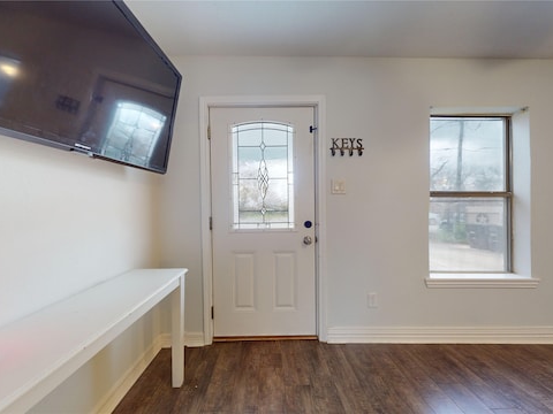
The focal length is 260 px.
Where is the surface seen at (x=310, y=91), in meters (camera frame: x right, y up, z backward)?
(0.27, 0.94, -2.14)

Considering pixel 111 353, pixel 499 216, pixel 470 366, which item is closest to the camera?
pixel 111 353

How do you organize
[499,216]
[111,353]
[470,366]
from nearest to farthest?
[111,353], [470,366], [499,216]

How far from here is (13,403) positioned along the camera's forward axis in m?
0.56

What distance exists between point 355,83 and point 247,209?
53.5 inches

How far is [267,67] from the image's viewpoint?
2.12 metres

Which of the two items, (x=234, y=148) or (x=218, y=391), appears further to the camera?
(x=234, y=148)

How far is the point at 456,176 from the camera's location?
235 cm

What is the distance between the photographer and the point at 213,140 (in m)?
2.15

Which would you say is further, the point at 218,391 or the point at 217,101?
the point at 217,101

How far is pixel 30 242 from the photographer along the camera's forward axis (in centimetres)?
101

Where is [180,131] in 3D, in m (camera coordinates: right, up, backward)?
(-0.78, 0.61, -2.12)

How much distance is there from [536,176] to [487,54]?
106 centimetres

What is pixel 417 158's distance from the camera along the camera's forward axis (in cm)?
216

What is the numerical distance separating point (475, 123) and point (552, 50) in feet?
2.15

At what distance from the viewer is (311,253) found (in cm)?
219

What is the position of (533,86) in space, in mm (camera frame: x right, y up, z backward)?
(2085, 977, -2185)

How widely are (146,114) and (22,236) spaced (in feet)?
2.63

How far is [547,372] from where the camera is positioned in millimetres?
1790

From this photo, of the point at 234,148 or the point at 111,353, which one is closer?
the point at 111,353

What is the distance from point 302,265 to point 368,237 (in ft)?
1.90

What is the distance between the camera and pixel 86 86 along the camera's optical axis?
1.00 m

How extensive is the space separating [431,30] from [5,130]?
232 cm
